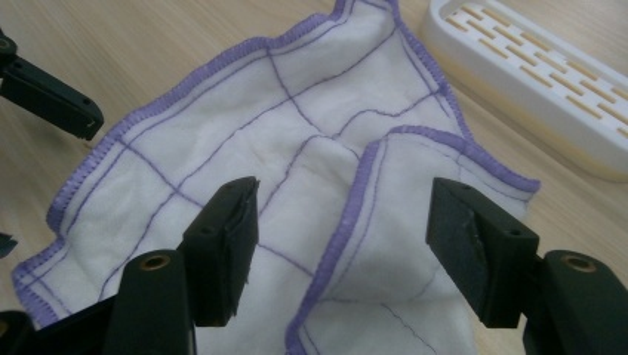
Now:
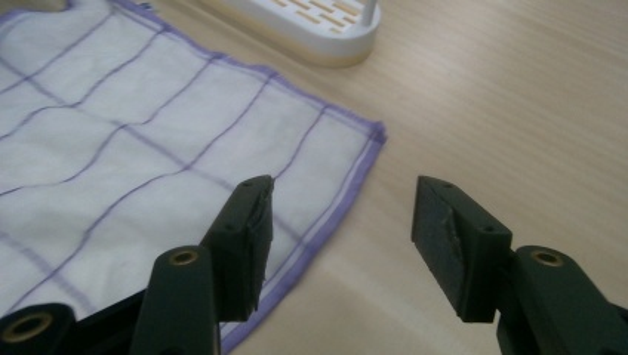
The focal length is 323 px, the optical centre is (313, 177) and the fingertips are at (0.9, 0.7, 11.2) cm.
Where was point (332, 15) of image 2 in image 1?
[615, 107]
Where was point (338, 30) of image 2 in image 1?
[626, 132]
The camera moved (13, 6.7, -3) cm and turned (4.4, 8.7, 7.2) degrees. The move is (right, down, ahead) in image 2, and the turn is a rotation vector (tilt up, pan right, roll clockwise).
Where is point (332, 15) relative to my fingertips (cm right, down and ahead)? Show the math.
Same point in image 1: (615, 107)
Lens distortion: small
Without the rotation = (615, 107) rotated by (-4.4, -8.7, -7.2) degrees = (522, 109)
Shift in x = 522 - 332 = 190 px
Pixels from centre = 522 - 313 = 209 px
Depth = (focal length * move right - pixels from centre * move ahead) / shift = (323 * 13 - 209 * (-3)) / 190 = (4199 - (-627)) / 190 = 4826 / 190 = 25.4 cm
Right of the camera = (x - centre x) * depth / focal length = (332 - 313) * 25.4 / 323 = 1.5 cm
Down from the camera = (y - centre y) * depth / focal length = (15 - 177) * 25.4 / 323 = -12.7 cm
From the fingertips = (right, down, depth) - fingertips = (1.5, -12.7, 25.4) - (0.9, 0.7, 11.2) = (0.6, -13.4, 14.2) cm
Would closing now pinch that exact spot? no
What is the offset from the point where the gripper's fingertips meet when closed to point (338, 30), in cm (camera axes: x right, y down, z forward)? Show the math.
Same point in image 1: (626, 132)
Lens distortion: small
Without the rotation = (626, 132) rotated by (-4.4, -8.7, -7.2) degrees = (535, 130)
Shift in x = 535 - 338 = 197 px
Pixels from centre = 535 - 313 = 222 px
Depth = (focal length * move right - pixels from centre * move ahead) / shift = (323 * 13 - 222 * (-3)) / 197 = (4199 - (-666)) / 197 = 4865 / 197 = 24.7 cm
Right of the camera = (x - centre x) * depth / focal length = (338 - 313) * 24.7 / 323 = 1.9 cm
Down from the camera = (y - centre y) * depth / focal length = (30 - 177) * 24.7 / 323 = -11.2 cm
From the fingertips = (right, down, depth) - fingertips = (1.9, -11.2, 24.7) - (0.9, 0.7, 11.2) = (1.0, -11.9, 13.5) cm
Would closing now pinch that exact spot? no
